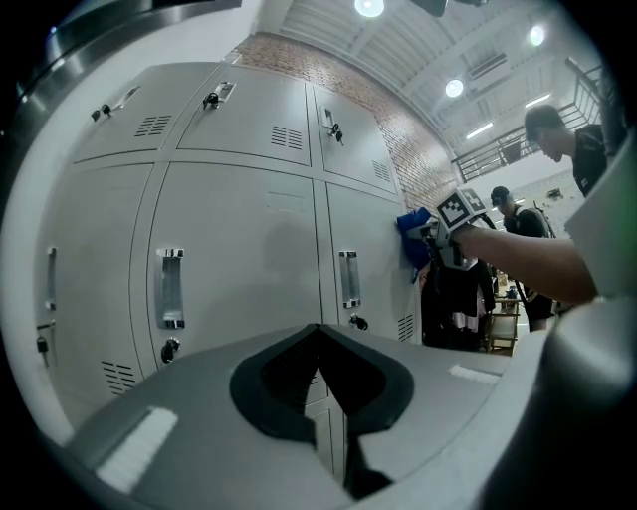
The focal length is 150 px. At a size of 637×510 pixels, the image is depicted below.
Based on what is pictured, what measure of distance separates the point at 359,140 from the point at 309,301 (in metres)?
0.480

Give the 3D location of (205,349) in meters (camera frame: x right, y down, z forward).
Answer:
(-0.153, 0.129, 0.154)

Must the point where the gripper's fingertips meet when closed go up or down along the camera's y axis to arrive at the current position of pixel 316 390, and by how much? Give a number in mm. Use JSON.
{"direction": "down", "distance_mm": 183}

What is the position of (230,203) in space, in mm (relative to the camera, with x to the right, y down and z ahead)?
(-136, -77, 204)

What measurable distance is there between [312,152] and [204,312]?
1.170 feet

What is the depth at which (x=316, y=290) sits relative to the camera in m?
0.243

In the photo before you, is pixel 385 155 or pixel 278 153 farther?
pixel 385 155

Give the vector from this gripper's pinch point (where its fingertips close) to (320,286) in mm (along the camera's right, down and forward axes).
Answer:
(-5, 1, 138)

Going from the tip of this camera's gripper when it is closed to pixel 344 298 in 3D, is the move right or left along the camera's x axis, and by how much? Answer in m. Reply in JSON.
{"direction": "right", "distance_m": 0.039}

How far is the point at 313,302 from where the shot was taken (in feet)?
0.778

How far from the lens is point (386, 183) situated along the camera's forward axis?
0.404 meters

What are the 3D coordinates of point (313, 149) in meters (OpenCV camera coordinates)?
(-0.014, -0.235, 0.299)

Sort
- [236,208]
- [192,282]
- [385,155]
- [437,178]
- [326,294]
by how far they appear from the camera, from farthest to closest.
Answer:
[437,178]
[385,155]
[326,294]
[236,208]
[192,282]

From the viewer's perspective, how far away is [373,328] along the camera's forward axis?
0.931 ft

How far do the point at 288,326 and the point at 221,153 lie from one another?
1.017 feet

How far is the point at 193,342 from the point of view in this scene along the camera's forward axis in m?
0.149

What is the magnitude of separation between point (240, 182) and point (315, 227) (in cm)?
14.8

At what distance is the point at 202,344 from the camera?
154 mm

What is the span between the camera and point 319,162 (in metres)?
0.300

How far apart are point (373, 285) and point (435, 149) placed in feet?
16.602

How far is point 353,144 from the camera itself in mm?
375

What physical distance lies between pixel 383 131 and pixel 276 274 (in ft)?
9.047

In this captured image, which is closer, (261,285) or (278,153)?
(261,285)

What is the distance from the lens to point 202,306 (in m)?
0.165

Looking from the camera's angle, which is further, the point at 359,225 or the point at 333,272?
the point at 359,225

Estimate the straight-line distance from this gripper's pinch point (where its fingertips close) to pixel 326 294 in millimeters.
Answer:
142

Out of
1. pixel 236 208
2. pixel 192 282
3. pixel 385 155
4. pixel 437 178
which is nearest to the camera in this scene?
pixel 192 282
